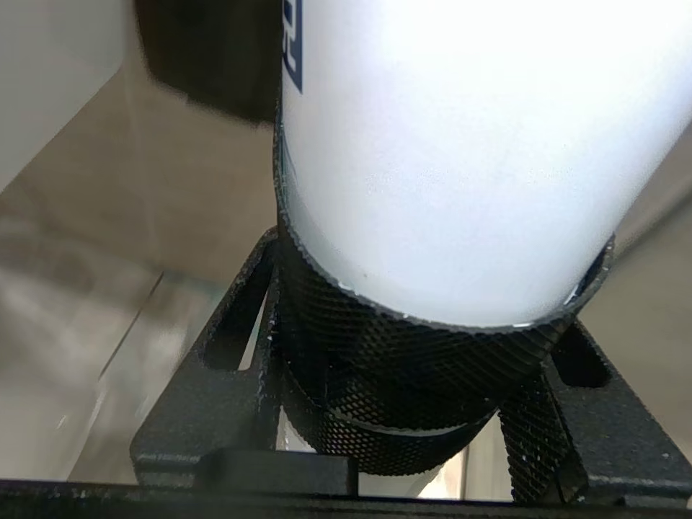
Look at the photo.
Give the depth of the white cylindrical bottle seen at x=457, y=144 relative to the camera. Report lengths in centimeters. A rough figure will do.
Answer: 4 cm.
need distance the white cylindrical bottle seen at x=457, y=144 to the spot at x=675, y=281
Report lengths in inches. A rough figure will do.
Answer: 15 in.
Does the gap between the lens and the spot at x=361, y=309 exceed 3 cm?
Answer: Yep.
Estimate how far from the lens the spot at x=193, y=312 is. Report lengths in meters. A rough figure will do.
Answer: 0.56 m.
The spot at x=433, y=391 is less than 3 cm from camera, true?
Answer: Nope.
